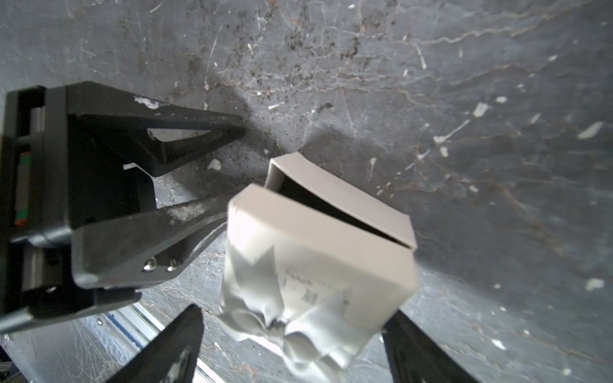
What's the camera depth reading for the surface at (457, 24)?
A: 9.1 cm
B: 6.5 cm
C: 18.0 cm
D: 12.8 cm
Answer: A
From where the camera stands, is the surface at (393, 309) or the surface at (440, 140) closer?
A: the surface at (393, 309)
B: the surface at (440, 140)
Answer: A
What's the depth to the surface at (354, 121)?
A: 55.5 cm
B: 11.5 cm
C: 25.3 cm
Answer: B
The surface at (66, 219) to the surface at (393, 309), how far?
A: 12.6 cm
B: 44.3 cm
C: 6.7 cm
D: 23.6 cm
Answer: A
